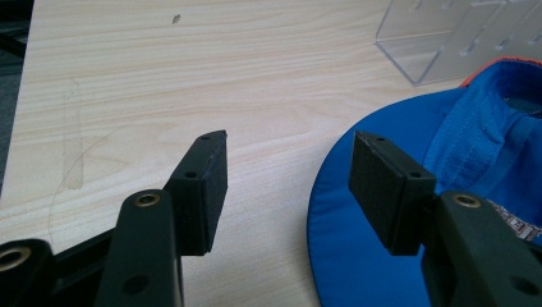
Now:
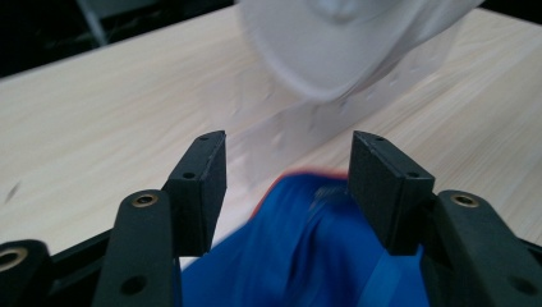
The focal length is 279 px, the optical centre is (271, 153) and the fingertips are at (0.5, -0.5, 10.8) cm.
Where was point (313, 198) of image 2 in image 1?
[504, 102]
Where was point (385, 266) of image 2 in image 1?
out of view
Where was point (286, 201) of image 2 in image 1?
[491, 92]
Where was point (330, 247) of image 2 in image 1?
[533, 144]
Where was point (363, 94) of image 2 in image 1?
out of view
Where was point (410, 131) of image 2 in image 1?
out of view
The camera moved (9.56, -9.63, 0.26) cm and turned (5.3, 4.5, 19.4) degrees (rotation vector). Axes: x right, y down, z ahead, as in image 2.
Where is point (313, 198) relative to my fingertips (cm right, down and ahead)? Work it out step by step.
Match in image 1: (504, 102)
Lens distortion: small
With the camera's turn undone = (504, 102) rotated by (-5.3, -4.5, -19.4) degrees = (442, 65)
Parallax in y = 65 - 198 = -133 px
Pixels from centre = 65 - 153 = -88 px
Depth = (focal length * move down - pixels from centre * move ahead) / parallax = (279 * (-9.63) - (-88) * 0.26) / (-133) = (-2686.77 - (-22.88)) / (-133) = -2663.89 / (-133) = 20.0 cm
Right of the camera = (x - centre x) * depth / focal length = (313 - 271) * 20.0 / 279 = 3.0 cm
Down from the camera = (y - centre y) * depth / focal length = (198 - 153) * 20.0 / 279 = 3.2 cm
From the fingertips = (right, down, depth) - fingertips = (3.0, 3.2, 20.0) - (0.5, -0.5, 10.8) = (2.5, 3.7, 9.2) cm
Between the fingers? no
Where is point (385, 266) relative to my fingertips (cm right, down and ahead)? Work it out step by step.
Match in image 1: out of view, so can't triangulate
Estimated depth: about 15.5 cm
Right of the camera = (x - centre x) * depth / focal length = (385 - 271) * 15.5 / 279 = 6.3 cm
Down from the camera = (y - centre y) * depth / focal length = (266 - 153) * 15.5 / 279 = 6.3 cm
From the fingertips = (right, down, depth) - fingertips = (6.3, 6.3, 15.5) - (0.5, -0.5, 10.8) = (5.8, 6.8, 4.7) cm
Between the fingers? no
